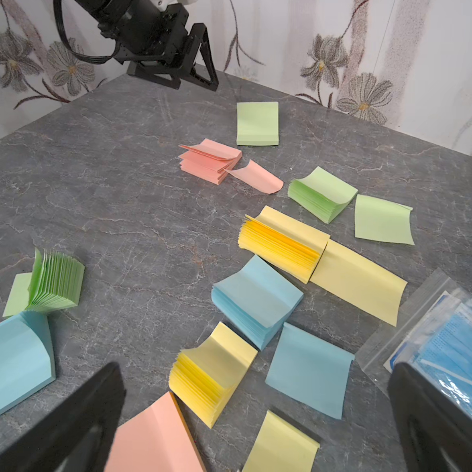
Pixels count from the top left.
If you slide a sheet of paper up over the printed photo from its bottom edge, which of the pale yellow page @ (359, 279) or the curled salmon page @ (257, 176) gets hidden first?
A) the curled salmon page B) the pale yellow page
B
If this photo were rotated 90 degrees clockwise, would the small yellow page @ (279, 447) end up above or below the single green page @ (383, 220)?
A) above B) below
A
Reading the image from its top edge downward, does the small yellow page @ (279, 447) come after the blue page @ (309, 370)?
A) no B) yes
B
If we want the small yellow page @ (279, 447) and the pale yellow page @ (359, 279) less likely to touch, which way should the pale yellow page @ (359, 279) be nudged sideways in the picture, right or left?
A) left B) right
B
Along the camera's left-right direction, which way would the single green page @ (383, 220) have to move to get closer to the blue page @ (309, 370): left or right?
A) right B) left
B
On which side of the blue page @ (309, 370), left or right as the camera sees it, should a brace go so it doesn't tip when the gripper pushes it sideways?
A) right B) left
A
